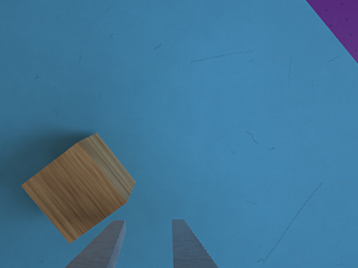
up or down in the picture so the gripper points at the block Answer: Up
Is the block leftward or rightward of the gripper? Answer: Left
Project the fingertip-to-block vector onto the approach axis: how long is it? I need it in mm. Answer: 8 mm
